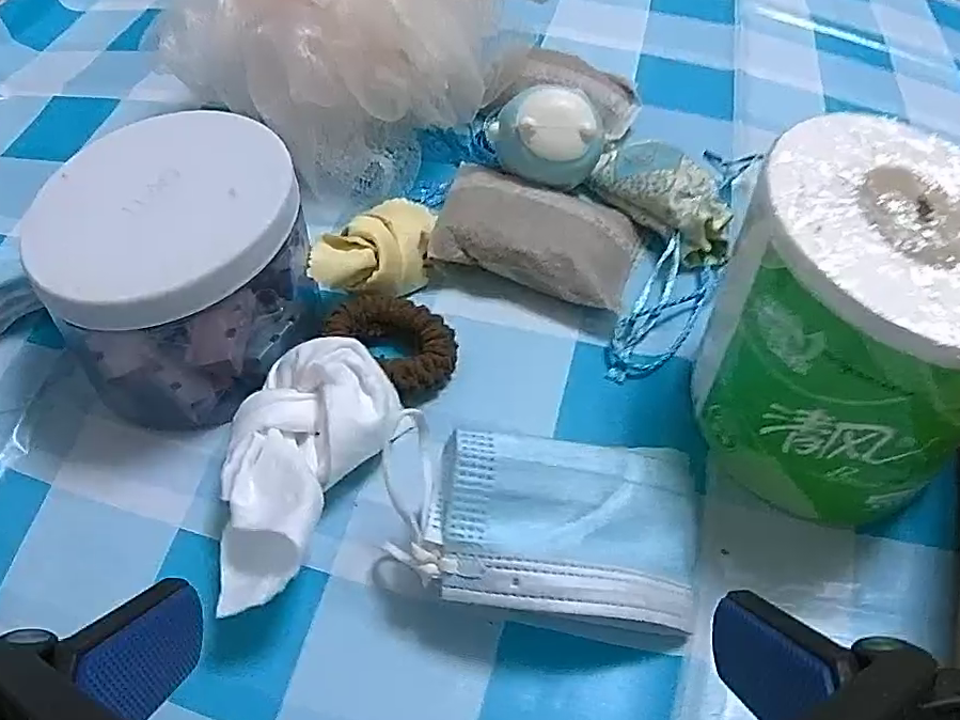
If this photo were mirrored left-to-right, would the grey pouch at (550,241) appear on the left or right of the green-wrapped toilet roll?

Right.

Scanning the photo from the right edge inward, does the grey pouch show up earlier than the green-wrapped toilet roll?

No.

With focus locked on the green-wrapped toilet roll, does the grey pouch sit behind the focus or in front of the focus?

Behind the focus.

